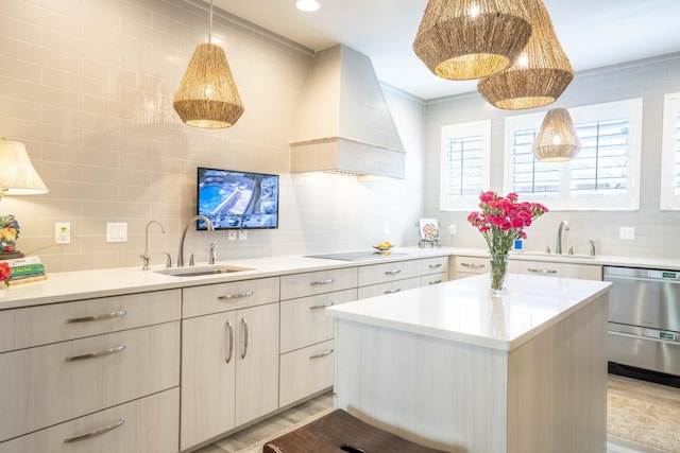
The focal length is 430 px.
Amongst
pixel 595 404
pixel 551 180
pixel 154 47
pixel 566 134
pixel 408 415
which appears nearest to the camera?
pixel 408 415

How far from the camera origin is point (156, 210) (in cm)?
276

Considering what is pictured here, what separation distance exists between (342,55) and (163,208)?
2.01m

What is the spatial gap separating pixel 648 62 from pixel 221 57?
3.87 m

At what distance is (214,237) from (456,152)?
3284 mm

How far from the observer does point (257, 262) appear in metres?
3.11

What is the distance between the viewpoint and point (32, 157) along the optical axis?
2.24 m

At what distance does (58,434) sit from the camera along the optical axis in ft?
5.75

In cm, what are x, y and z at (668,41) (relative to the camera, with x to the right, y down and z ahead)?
(275, -155, 358)

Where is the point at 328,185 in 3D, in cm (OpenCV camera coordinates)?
(-11, -39, 406)

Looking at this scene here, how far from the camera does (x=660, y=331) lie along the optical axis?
336cm

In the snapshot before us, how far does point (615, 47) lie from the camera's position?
146 inches

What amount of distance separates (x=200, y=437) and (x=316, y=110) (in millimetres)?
2580

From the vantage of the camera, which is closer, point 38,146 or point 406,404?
point 406,404

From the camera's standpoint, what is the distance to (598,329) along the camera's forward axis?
2.19 meters

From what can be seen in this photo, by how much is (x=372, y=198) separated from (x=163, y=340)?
2.92 meters

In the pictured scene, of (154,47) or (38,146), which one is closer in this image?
(38,146)

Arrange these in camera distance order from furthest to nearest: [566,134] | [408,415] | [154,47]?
[566,134] > [154,47] > [408,415]

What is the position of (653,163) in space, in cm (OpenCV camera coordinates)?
(284, -57, 386)

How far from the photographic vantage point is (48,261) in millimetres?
2285

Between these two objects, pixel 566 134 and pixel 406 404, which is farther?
pixel 566 134

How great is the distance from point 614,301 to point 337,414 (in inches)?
123

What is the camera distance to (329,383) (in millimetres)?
3109
